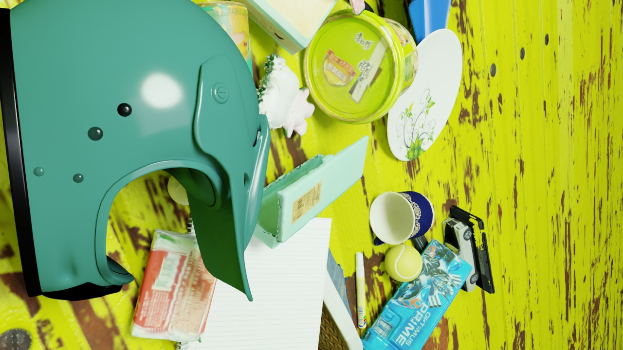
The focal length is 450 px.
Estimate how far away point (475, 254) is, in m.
0.90
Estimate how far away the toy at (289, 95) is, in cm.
57.1
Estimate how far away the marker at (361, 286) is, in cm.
74.9
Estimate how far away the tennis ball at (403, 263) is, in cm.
78.3
